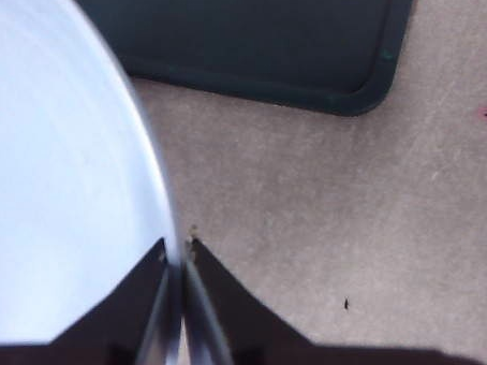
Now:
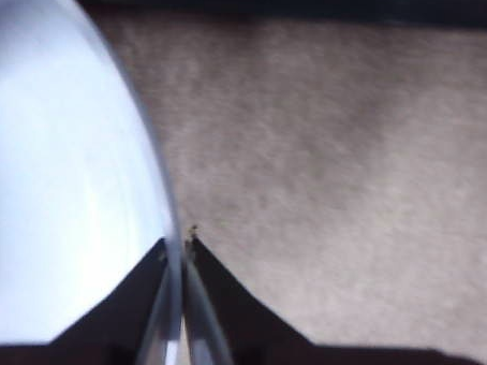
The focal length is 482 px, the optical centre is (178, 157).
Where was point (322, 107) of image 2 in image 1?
[194, 135]
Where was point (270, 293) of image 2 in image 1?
hidden
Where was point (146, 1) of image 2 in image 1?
hidden
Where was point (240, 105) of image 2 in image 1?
hidden
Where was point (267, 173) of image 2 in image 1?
hidden
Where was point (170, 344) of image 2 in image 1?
moved
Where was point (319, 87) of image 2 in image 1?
[193, 123]
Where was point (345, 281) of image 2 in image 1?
hidden
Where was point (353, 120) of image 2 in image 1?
[210, 143]
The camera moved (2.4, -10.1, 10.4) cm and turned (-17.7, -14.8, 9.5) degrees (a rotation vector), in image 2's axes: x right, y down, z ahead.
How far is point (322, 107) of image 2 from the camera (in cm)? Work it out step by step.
Same point in image 1: (194, 135)
Lens distortion: small
With the camera's turn undone = (194, 135) rotated by (17.7, 14.8, -9.5) degrees = (311, -40)
Parallax in y = -40 - 107 = -147 px
Pixels from centre = -40 - 157 = -197 px
Depth = (focal length * move down - pixels from centre * move ahead) / parallax = (482 * (-10.1) - (-197) * 10.4) / (-147) = (-4868.2 - (-2048.8)) / (-147) = -2819.4 / (-147) = 19.2 cm
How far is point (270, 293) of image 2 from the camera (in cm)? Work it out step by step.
Same point in image 1: hidden, so can't triangulate
Depth by eye ~ 21.6 cm
